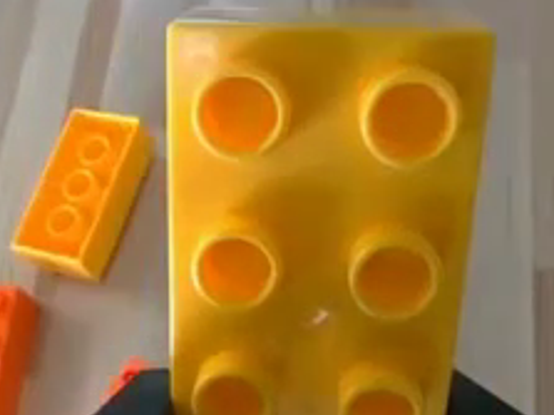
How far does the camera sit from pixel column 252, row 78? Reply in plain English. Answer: That's 80 mm.
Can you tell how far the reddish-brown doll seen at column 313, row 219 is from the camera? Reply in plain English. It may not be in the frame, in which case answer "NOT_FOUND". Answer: NOT_FOUND
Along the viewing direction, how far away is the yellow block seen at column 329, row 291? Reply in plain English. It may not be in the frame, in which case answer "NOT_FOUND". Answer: 86 mm, roughly.
